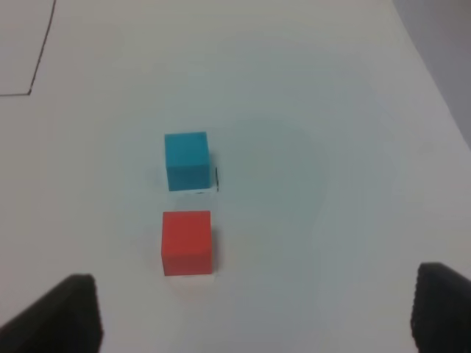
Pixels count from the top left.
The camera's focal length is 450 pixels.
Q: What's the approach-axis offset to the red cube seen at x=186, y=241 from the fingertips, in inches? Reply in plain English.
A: Only counting the approach direction, the red cube seen at x=186, y=241 is forward of the fingertip plane by 8.0 inches.
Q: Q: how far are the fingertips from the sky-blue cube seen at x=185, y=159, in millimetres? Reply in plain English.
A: Straight-line range from the fingertips to the sky-blue cube seen at x=185, y=159: 289 millimetres.
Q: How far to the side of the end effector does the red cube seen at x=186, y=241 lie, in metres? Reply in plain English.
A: The lateral offset of the red cube seen at x=186, y=241 from the gripper fingertips is 0.036 metres left.
